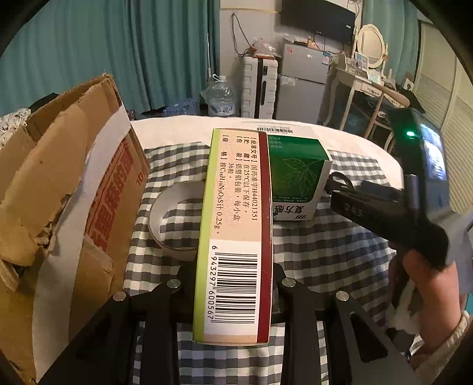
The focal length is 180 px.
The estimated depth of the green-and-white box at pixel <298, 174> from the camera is 5.6 inches.
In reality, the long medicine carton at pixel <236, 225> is 1.3 inches wide.
